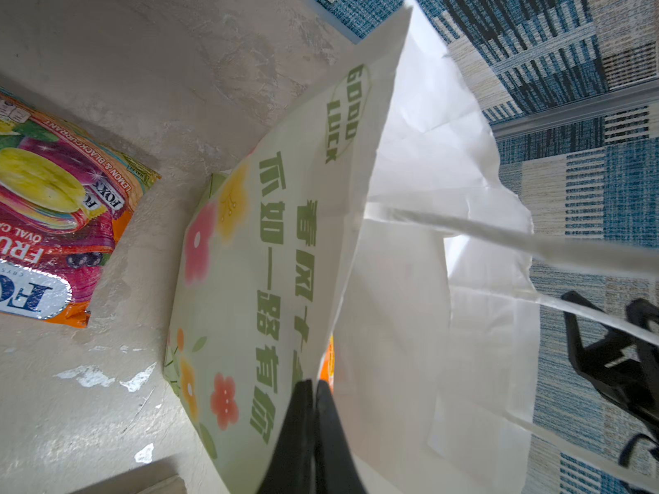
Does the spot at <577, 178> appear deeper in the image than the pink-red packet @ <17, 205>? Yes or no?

yes

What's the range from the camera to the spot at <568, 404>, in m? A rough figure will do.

about 0.64 m

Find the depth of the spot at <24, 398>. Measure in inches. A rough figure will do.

about 8 in

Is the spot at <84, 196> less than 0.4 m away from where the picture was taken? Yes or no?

yes

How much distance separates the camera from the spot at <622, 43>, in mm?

about 493 mm

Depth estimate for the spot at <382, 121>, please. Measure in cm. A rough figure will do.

about 8 cm

